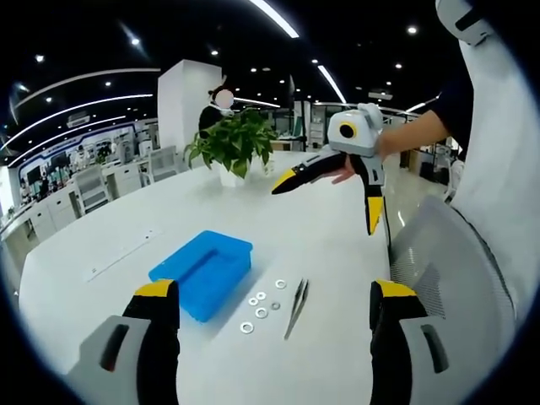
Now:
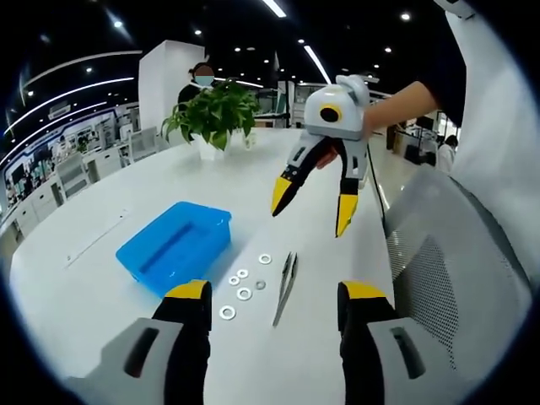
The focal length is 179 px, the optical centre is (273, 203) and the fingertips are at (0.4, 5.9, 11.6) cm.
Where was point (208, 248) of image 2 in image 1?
[231, 274]
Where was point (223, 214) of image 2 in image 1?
[245, 245]
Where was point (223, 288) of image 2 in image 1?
[243, 307]
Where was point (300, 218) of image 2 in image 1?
[314, 248]
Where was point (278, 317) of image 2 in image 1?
[289, 332]
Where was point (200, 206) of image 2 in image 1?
[224, 236]
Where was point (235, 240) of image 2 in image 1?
[255, 267]
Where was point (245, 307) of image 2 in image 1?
[262, 324]
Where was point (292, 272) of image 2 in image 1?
[303, 296]
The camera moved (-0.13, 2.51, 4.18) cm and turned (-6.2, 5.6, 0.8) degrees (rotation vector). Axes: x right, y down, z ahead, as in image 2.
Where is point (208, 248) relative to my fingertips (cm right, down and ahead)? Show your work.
Same point in image 1: (231, 274)
Lens distortion: small
With the camera's turn undone = (231, 274) rotated by (6.2, -5.6, -0.8) degrees = (215, 255)
Disparity in x = 215 - 208 = 7 px, too small to triangulate
Depth ≈ 23.5 cm
Right of the camera ≈ -9.2 cm
Down from the camera ≈ 6.4 cm
From the fingertips = (right, down, depth) - fingertips = (-9.2, 6.4, 23.5) - (0.4, 5.9, 11.6) = (-9.6, 0.5, 11.9) cm
Is that point where the fingertips would close? no
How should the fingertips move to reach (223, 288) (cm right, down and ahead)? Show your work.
Same point in image 1: (243, 307)
Lens distortion: too large to triangulate
Depth ≈ 21.3 cm
Right of the camera ≈ -6.8 cm
Down from the camera ≈ 11.4 cm
From the fingertips = (right, down, depth) - fingertips = (-6.8, 11.4, 21.3) - (0.4, 5.9, 11.6) = (-7.2, 5.5, 9.7) cm
Is that point where the fingertips would close? no
